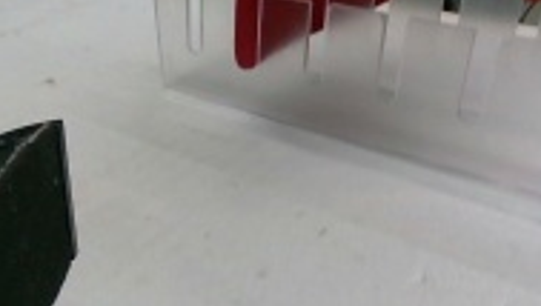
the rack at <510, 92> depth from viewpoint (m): 0.244
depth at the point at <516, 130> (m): 0.250
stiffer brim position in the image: Stiffer brim not visible.
